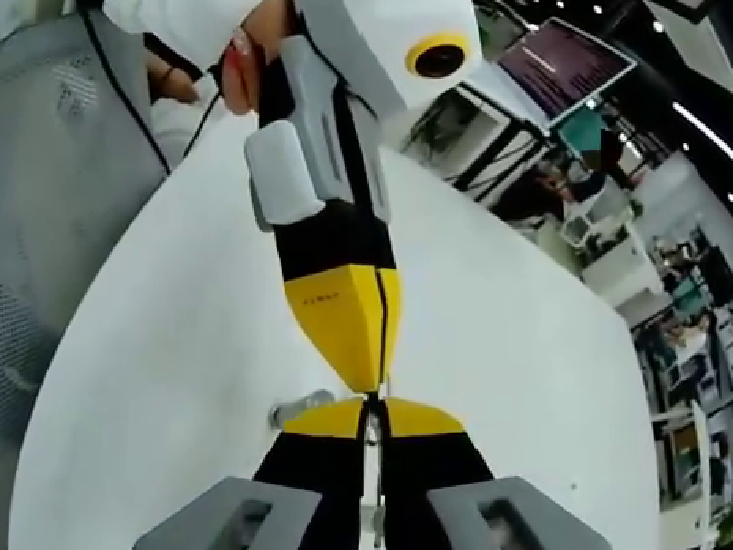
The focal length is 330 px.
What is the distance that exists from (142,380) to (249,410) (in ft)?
0.256

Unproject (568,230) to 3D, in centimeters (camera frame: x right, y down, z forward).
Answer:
(152.9, -30.8, 217.9)

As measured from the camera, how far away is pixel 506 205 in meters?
2.221

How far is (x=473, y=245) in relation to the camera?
19.51 inches

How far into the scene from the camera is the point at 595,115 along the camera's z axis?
4.342ft

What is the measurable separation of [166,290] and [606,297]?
3565mm

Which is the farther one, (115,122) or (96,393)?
(115,122)

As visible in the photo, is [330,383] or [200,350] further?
[330,383]

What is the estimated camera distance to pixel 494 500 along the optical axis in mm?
52

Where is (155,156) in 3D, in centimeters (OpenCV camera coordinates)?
(-19.1, -10.4, 24.4)

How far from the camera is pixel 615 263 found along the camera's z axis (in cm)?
266.8

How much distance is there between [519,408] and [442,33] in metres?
0.400

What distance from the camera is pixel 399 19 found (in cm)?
9.4

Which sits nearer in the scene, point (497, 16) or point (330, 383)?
point (330, 383)

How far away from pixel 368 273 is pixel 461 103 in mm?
2371

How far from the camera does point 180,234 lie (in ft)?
0.813

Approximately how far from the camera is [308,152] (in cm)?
9.6
